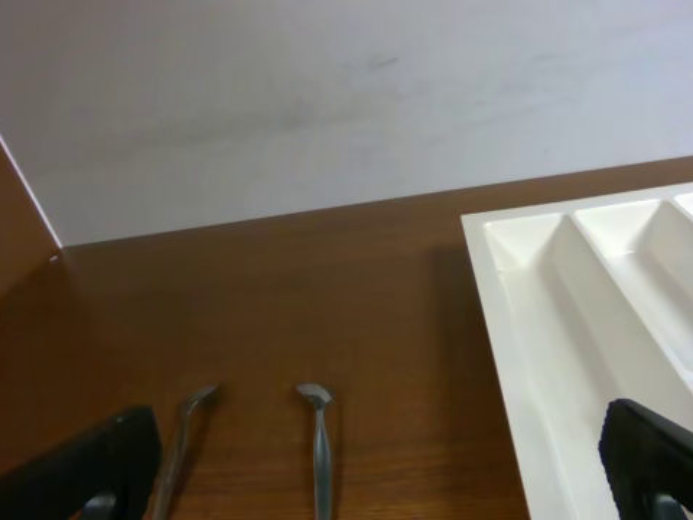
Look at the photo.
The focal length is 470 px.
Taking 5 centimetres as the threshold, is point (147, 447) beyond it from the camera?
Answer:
yes
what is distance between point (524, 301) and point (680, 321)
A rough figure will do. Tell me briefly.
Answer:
About 11 centimetres.
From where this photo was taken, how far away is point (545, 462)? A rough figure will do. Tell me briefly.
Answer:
About 20 centimetres from the camera.
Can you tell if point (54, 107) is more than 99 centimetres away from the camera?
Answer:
no
